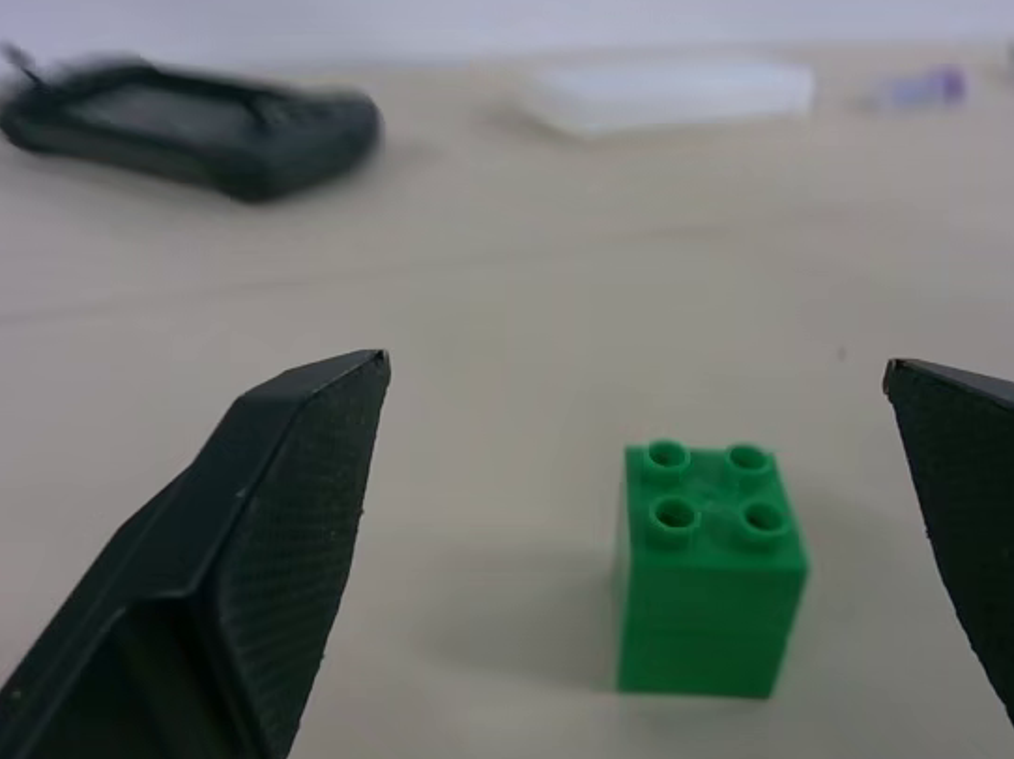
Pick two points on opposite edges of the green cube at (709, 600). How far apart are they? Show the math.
Actual size ~ 4.7 cm
Opposite edges: (705, 694), (717, 450)
Size in pixels = sqrt((717 - 705)**2 + (694 - 450)**2) = 244 px
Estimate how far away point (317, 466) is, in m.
0.074
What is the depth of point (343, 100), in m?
0.404
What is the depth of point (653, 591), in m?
0.130
